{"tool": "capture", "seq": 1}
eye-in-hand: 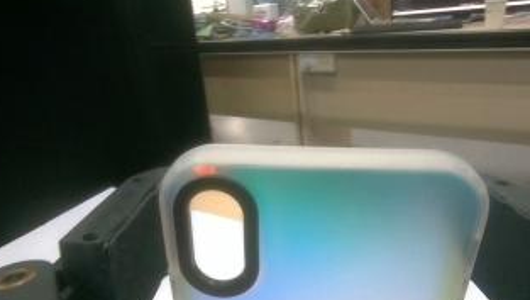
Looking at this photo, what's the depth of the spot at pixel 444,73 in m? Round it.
1.4
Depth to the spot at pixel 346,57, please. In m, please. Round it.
1.6
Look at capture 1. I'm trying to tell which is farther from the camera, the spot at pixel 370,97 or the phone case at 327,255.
spot at pixel 370,97
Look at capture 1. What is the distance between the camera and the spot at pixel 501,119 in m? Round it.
1.4
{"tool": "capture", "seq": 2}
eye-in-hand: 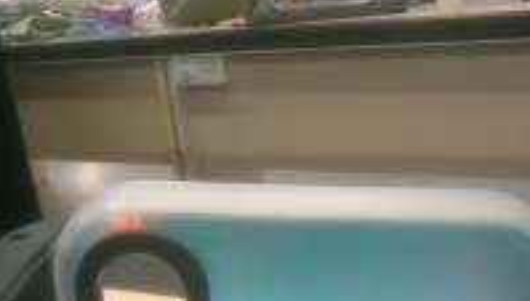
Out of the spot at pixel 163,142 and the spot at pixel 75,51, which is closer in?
spot at pixel 75,51
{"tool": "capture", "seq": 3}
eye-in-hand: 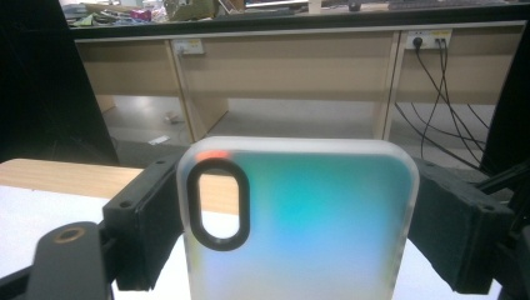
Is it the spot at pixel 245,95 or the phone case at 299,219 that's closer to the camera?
phone case at 299,219
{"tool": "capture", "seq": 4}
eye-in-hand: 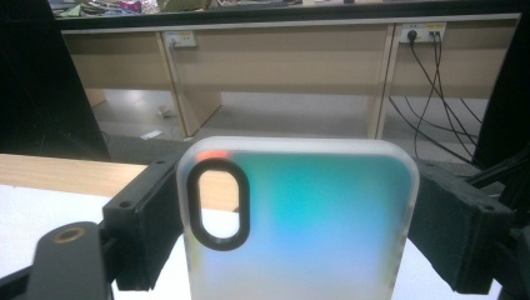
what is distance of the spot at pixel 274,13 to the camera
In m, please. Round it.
1.2
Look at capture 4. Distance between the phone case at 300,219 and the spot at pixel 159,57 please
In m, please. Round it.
1.7
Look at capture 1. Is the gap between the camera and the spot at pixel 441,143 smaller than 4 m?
Yes
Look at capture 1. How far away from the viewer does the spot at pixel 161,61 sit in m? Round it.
1.5
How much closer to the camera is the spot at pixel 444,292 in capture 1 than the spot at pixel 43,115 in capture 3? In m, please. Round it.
1.2
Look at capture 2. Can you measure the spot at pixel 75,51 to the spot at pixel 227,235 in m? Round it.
1.6
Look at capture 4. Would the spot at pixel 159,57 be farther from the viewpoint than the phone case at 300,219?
Yes
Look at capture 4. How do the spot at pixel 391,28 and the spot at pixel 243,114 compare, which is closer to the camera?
spot at pixel 391,28
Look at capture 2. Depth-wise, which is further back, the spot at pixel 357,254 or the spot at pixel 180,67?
spot at pixel 180,67
